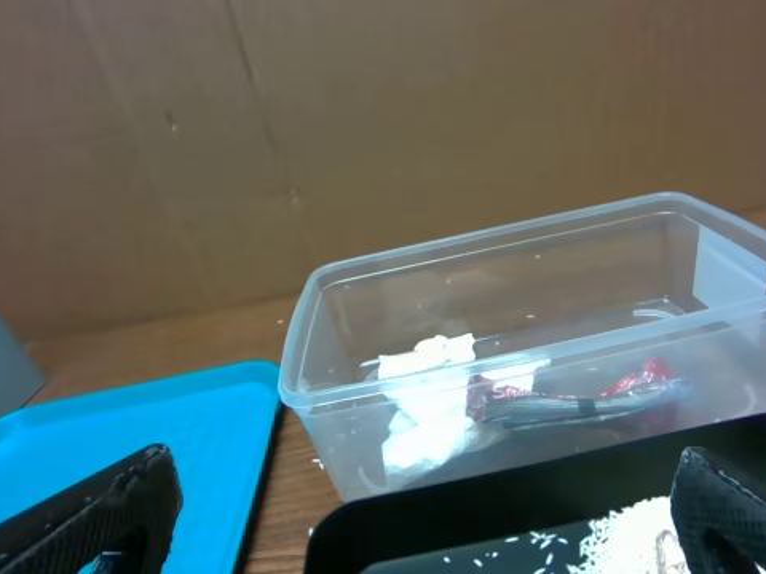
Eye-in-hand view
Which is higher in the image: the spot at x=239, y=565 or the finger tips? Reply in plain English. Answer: In the image, the finger tips appear higher than the spot at x=239, y=565.
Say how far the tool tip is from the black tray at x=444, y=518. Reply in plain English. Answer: Distance from the claw tips to the black tray at x=444, y=518 is estimated at 205 millimetres.
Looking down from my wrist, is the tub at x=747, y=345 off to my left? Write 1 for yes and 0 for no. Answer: 0
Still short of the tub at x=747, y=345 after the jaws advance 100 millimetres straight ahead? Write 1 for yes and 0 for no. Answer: 1
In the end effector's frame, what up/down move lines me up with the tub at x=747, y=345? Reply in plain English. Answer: The up/down move of the end effector in its own frame that lines it up with the tub at x=747, y=345 is 76 millimetres down.
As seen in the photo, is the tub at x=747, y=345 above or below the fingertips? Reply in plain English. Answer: In the photo, the tub at x=747, y=345 is above the fingertips.
